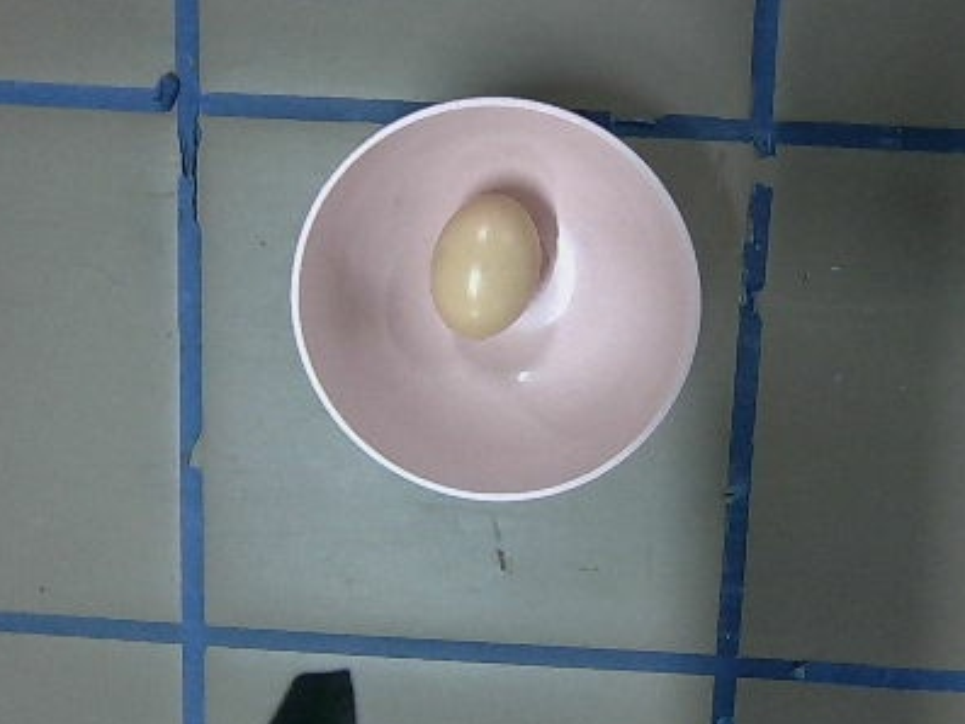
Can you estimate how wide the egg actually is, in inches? 2.0 inches wide.
